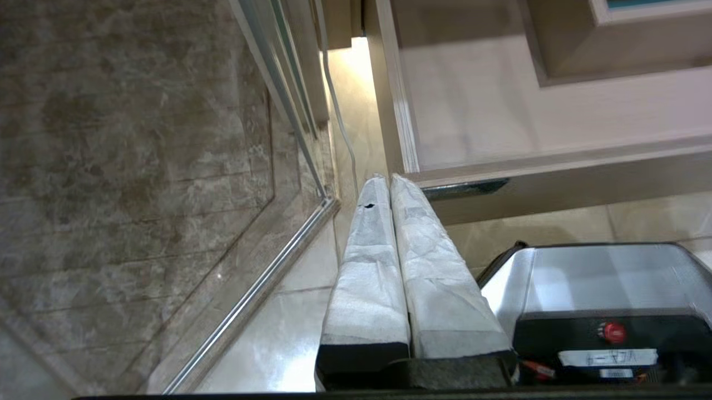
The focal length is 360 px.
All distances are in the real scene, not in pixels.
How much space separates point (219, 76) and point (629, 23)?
2.443ft

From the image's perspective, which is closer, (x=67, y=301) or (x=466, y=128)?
(x=466, y=128)

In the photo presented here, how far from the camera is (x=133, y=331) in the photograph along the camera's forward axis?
2.225 ft

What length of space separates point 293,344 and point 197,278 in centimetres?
22.5

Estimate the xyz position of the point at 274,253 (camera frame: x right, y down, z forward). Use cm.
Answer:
(-15.5, 9.3, 70.8)

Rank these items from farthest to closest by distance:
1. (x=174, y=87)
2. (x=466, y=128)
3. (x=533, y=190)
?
(x=174, y=87) → (x=466, y=128) → (x=533, y=190)

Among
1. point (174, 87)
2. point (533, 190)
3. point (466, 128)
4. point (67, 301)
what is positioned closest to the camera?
point (533, 190)

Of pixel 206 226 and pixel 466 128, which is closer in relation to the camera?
pixel 466 128

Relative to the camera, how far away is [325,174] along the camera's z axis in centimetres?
74.3

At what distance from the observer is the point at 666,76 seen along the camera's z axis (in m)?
0.56

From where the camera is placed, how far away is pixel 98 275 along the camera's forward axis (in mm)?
702

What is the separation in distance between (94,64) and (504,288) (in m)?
0.96

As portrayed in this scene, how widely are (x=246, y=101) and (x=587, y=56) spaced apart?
63.9cm

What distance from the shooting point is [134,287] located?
69.6 centimetres

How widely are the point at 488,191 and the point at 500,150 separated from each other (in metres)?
0.22

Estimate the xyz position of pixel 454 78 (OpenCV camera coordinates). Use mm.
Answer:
(154, -195, 553)

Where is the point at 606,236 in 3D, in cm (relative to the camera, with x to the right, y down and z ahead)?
(52.3, 6.5, 74.6)

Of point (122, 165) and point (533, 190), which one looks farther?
point (122, 165)

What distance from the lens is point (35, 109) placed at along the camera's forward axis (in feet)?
2.62

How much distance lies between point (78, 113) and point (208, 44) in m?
0.32

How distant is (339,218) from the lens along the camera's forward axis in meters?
0.75

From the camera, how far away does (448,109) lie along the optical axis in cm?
54.4

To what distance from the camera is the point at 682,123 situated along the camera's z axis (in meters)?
0.55
